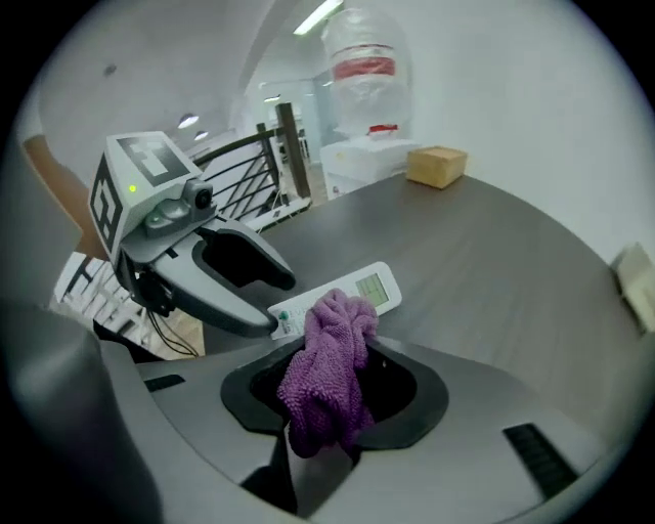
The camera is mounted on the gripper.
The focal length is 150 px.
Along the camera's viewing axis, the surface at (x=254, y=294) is 19 centimeters out.
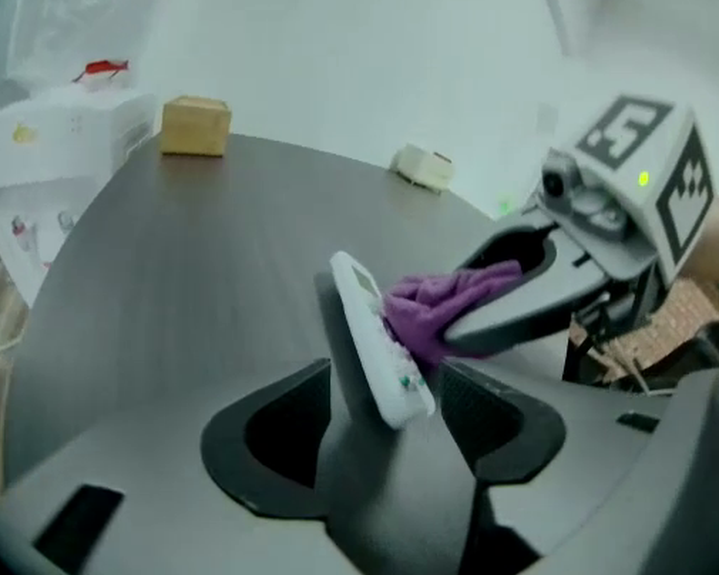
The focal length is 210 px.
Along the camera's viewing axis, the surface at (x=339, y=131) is 58 centimeters out.
